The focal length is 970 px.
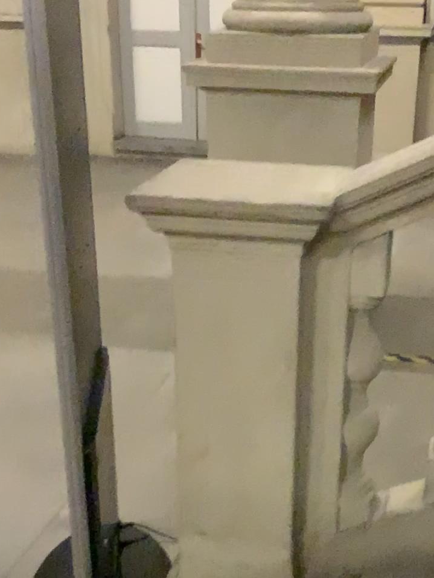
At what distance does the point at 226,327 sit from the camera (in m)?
2.22

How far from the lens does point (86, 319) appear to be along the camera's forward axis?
290cm

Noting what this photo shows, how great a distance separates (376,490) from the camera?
243 cm

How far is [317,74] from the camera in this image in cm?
440

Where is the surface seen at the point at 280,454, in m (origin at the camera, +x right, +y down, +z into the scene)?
(0.15, 0.40, 2.30)

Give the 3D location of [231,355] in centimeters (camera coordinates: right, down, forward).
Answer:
(3, 15, 224)

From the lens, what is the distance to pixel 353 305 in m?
2.23

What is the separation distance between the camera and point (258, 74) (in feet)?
14.7

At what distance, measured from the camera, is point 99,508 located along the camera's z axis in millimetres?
2429

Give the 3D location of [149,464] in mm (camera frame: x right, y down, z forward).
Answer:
(-231, 598, 3282)

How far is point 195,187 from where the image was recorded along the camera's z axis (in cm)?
214

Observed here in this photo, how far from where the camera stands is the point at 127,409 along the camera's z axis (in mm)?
3854
